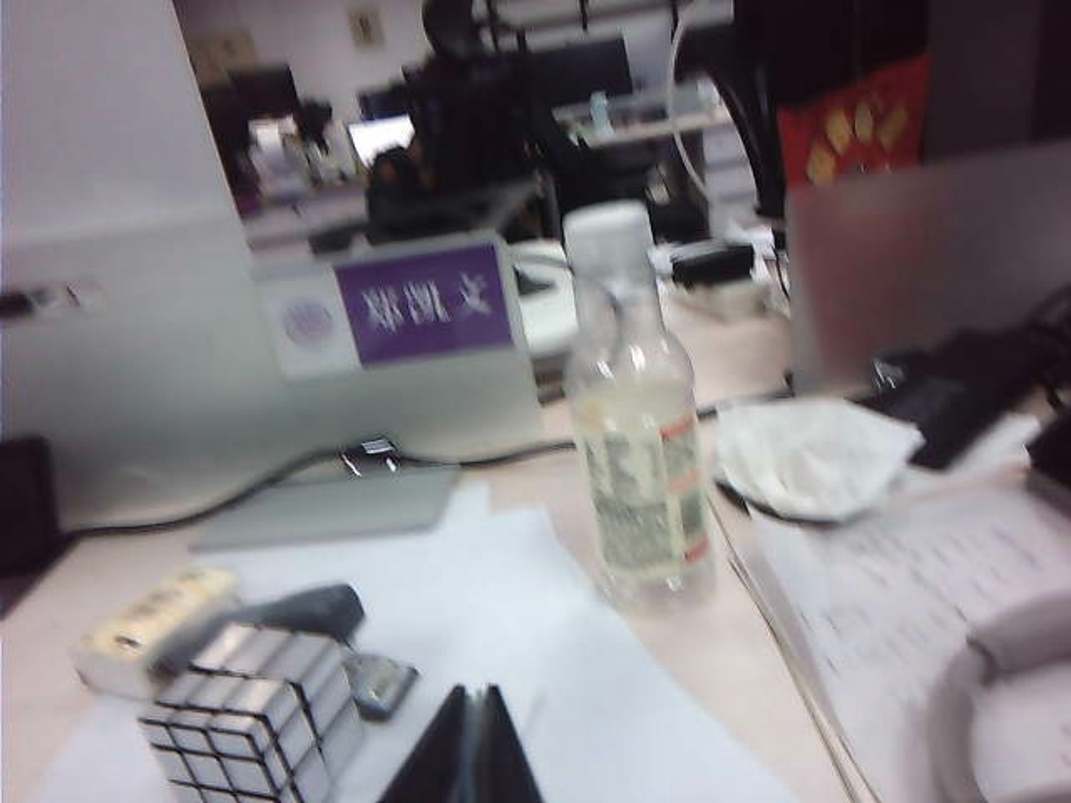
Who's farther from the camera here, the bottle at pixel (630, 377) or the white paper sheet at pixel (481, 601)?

white paper sheet

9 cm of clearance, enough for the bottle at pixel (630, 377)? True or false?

true

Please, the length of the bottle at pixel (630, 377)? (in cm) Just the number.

20.2

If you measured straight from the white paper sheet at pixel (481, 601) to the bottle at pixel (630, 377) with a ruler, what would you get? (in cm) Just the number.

16.7

